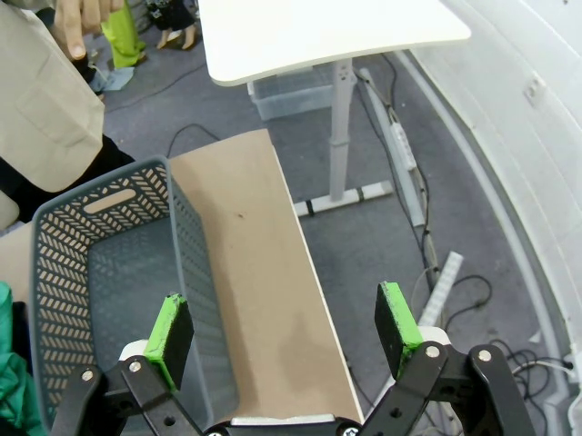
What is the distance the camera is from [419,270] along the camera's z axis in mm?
1289

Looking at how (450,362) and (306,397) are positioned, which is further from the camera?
(306,397)

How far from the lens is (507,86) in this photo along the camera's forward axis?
3.413 ft

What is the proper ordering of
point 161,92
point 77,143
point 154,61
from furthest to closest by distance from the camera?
point 154,61, point 161,92, point 77,143

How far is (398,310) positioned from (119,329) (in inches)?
16.67

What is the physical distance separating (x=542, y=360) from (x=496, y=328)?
0.287 meters

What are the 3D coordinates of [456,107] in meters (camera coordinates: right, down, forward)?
(0.855, -0.603, 1.485)

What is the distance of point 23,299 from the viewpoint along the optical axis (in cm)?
44.1

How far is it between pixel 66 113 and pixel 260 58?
1.420 feet

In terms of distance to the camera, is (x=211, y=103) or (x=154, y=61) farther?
(x=154, y=61)

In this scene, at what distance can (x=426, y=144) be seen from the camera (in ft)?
4.978

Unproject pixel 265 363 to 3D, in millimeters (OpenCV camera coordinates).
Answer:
(-30, 167, 372)

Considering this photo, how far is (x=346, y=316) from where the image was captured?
1252 millimetres

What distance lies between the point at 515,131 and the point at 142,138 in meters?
1.877

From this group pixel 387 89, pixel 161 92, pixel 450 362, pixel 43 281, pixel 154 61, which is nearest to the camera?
pixel 450 362

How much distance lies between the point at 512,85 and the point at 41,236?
4.858 feet

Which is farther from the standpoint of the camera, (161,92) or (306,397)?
(161,92)

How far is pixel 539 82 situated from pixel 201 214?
1.183 metres

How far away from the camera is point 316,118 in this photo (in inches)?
64.91

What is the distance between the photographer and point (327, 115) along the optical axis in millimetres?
1648

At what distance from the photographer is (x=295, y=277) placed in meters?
0.410

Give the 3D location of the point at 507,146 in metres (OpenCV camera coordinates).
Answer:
(0.933, -0.336, 1.185)

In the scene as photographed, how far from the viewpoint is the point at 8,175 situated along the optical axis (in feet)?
1.764
